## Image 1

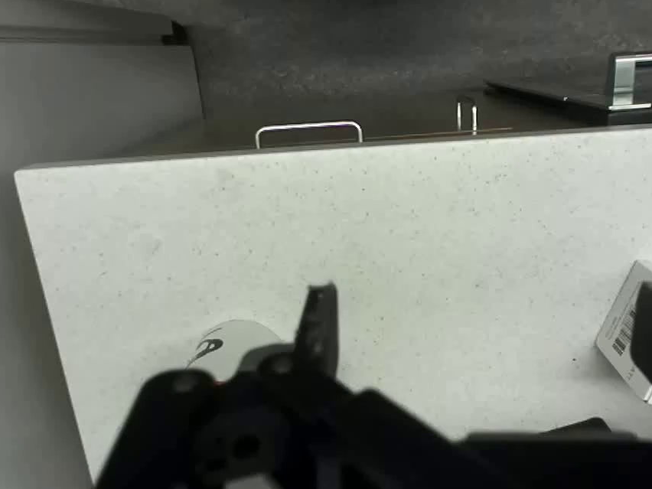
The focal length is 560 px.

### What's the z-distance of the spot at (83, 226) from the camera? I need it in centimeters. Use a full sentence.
The photo places the spot at (83, 226) at a depth of 48.1 cm.

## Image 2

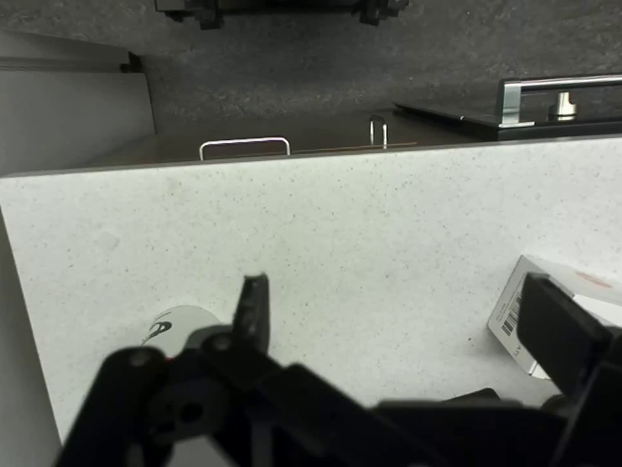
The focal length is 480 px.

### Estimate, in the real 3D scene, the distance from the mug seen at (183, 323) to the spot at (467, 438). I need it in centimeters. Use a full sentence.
A straight line from the mug seen at (183, 323) to the spot at (467, 438) would be 40.0 cm long.

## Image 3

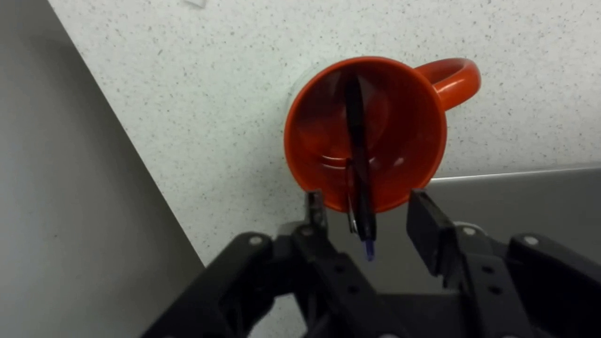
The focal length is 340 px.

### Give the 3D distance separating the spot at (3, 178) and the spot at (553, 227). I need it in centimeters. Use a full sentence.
The straight-line distance between the spot at (3, 178) and the spot at (553, 227) is 41.7 cm.

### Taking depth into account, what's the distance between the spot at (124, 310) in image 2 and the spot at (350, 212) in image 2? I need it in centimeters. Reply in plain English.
Straight-line distance, the spot at (124, 310) in image 2 to the spot at (350, 212) in image 2: 25.2 cm.

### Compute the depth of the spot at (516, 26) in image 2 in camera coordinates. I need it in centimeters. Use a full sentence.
Looking through the camera, the spot at (516, 26) in image 2 is about 124.7 cm away.

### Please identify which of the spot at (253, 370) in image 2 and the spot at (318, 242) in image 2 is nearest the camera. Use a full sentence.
Looking at the spot at (253, 370) in image 2 and the spot at (318, 242) in image 2, the camera sits closer to the spot at (253, 370) in image 2.

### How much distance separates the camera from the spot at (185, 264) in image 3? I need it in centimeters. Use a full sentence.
The scene depth at the spot at (185, 264) in image 3 is 39.1 cm.

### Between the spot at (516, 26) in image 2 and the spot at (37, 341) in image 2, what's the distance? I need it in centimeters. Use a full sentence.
The segment joining the spot at (516, 26) in image 2 and the spot at (37, 341) in image 2 has a length of 128.8 cm.

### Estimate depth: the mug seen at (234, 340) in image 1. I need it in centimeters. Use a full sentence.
The range from the camera to the mug seen at (234, 340) in image 1 is 46.8 cm.

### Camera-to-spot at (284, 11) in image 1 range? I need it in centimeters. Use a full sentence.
The camera is separated from the spot at (284, 11) in image 1 by 122.3 cm.

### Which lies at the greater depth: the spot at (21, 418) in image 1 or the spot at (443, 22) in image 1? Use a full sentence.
Between the spot at (21, 418) in image 1 and the spot at (443, 22) in image 1, the greater distance from the camera belongs to the spot at (443, 22) in image 1.

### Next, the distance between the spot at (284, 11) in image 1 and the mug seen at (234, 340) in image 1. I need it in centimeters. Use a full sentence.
The spot at (284, 11) in image 1 and the mug seen at (234, 340) in image 1 are 95.4 cm apart.

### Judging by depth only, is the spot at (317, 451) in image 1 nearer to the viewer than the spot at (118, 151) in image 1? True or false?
True

